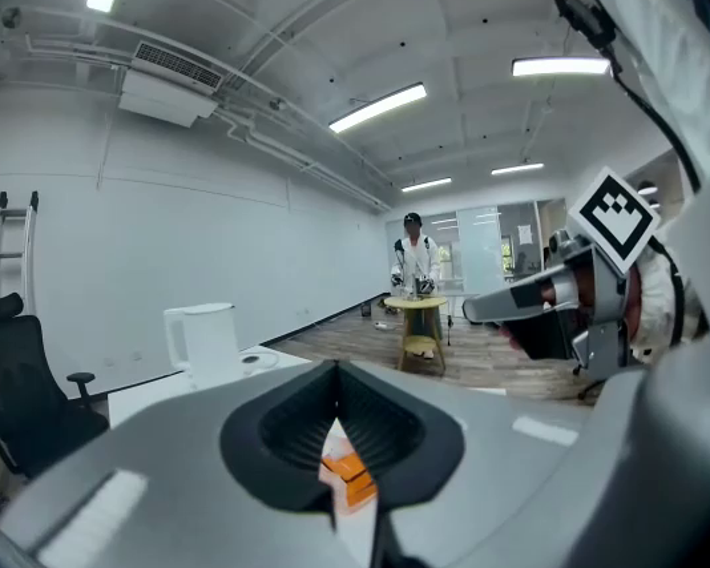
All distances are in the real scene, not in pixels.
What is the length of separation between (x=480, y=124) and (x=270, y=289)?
4.733 metres

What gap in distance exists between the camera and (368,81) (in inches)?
75.40

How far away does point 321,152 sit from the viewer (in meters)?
3.138

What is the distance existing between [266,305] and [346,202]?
114.97 inches

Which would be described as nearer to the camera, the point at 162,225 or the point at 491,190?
the point at 162,225

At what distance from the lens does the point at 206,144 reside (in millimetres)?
1677

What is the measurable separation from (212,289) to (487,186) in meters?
5.838

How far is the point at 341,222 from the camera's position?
4.080 meters

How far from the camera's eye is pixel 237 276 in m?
2.185

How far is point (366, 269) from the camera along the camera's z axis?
500.8 cm

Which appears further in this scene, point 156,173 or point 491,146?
point 491,146

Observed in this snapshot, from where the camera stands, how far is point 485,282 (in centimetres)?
459.4

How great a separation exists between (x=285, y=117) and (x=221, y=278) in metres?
2.273

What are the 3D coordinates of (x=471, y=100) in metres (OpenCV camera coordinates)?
(1.943, -2.847, 2.249)

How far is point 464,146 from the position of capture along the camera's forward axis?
3587 millimetres

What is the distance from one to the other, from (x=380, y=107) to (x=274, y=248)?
7.257 feet

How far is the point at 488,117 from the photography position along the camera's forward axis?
8.646 feet

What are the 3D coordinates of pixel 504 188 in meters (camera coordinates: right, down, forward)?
(3.622, -2.189, 3.948)

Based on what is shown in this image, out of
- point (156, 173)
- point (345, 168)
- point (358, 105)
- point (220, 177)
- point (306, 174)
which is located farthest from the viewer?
point (345, 168)

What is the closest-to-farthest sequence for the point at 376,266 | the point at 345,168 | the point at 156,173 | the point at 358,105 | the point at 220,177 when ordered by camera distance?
the point at 156,173 → the point at 220,177 → the point at 358,105 → the point at 345,168 → the point at 376,266

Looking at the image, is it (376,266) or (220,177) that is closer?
(220,177)

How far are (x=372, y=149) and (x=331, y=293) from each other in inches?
124.97

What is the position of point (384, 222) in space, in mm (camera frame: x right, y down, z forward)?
(897, -1789, 5732)
